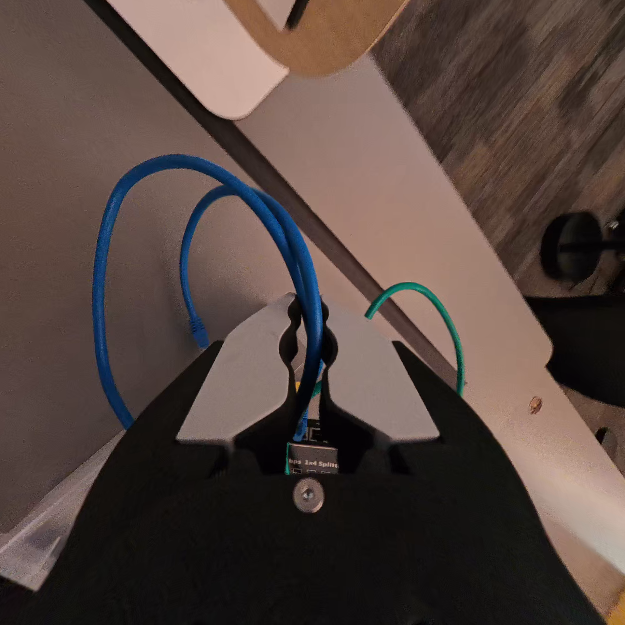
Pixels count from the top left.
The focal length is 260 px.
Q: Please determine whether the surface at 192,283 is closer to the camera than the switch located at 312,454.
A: no
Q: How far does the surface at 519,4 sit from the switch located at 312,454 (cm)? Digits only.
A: 196.0
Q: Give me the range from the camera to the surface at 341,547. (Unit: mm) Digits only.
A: 44
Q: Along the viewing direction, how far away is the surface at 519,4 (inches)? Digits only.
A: 45.2
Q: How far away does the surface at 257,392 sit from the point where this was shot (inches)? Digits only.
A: 3.0
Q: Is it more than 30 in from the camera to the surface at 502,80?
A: yes
